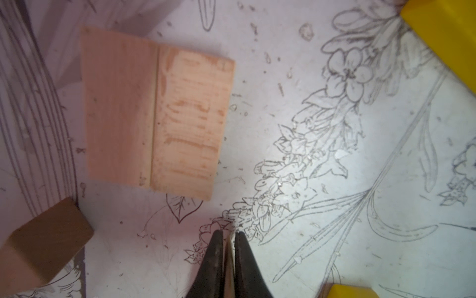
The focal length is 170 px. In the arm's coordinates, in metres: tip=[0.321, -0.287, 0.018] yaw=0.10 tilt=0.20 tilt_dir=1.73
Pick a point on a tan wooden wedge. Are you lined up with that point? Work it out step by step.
Tan wooden wedge: pixel (46, 247)
Where the gripper would land: (230, 230)
Error right in the picture: about -0.090 m
Error up in the picture: about 0.008 m (measured parallel to the ground, though from here the point appears below the landing spot)
Picture right, in the arm's axes = (cos(yaw), sin(yaw)) = (cos(0.10), sin(0.10)) = (0.995, 0.100)
Picture up, in the arm's axes = (-sin(yaw), cos(yaw)) = (-0.100, 0.995)
Move = error right * picture right + error up * picture up = -0.090 * (0.995, 0.100) + 0.008 * (-0.100, 0.995) = (-0.090, -0.001) m
New position = tip + move = (0.321, -0.287) + (-0.090, -0.001) = (0.231, -0.288) m
Distance to move = sqrt((-0.090)^2 + (-0.001)^2) = 0.090 m
Lined up (within 0.02 m)? 0.090 >= 0.02, so no
